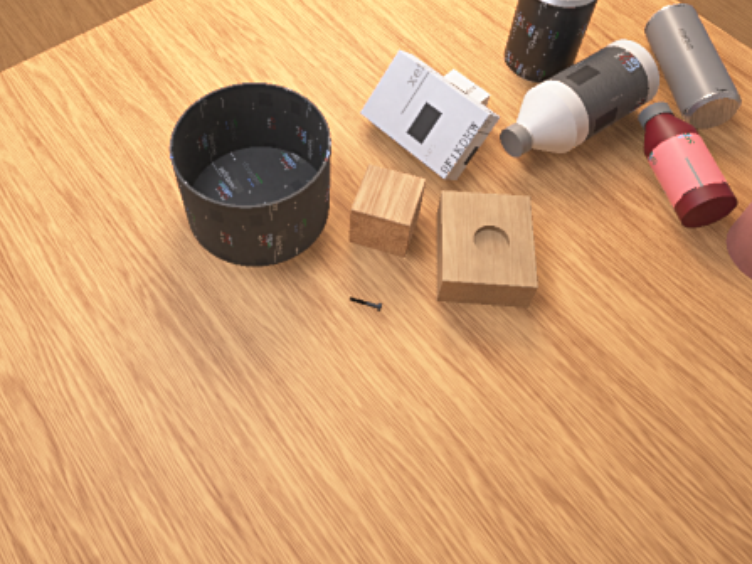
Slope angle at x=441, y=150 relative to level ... 46 deg
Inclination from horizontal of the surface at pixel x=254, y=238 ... 89 deg
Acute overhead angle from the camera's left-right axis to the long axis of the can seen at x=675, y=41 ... 83 deg
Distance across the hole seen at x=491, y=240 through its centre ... 0.03 m
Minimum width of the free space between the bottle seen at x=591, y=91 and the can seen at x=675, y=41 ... 0.03 m
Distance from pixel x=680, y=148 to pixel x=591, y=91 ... 0.10 m
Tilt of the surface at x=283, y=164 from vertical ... 90 deg
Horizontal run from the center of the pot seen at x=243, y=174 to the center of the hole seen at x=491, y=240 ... 0.22 m
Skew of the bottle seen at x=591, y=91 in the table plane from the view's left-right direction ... 37 deg
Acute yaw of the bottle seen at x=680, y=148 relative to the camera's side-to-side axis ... 78 deg
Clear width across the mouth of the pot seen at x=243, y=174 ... 0.13 m
